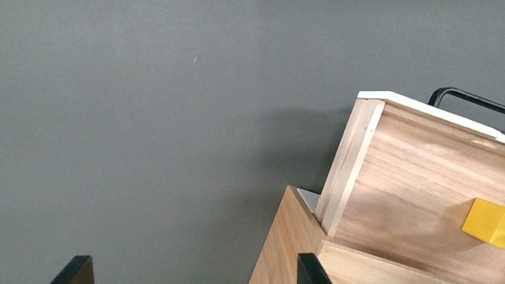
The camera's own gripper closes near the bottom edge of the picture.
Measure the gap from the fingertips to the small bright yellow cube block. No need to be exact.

Roughly 18 in.

